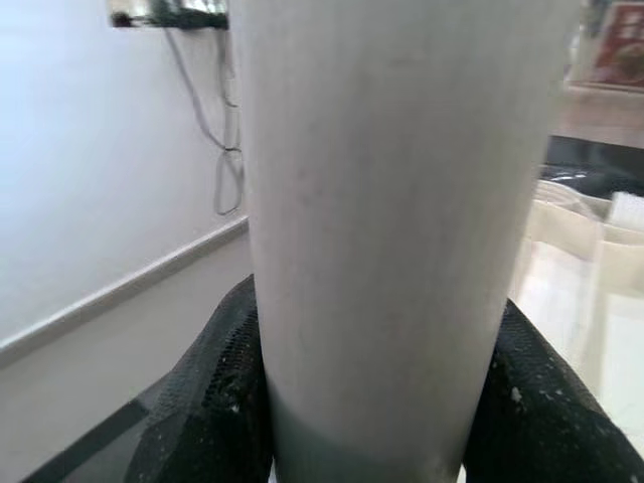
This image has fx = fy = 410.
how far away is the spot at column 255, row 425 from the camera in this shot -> The camera is separated from the spot at column 255, row 425 by 6.1 centimetres.
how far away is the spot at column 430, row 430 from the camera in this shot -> The camera is separated from the spot at column 430, row 430 by 5.9 centimetres.
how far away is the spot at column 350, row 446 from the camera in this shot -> The camera is separated from the spot at column 350, row 446 by 5.9 centimetres.
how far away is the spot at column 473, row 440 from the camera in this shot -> The camera is separated from the spot at column 473, row 440 by 6.7 centimetres.
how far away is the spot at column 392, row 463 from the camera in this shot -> The camera is separated from the spot at column 392, row 463 by 6.0 centimetres.
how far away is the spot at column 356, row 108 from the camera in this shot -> The camera is separated from the spot at column 356, row 108 by 4.5 centimetres.
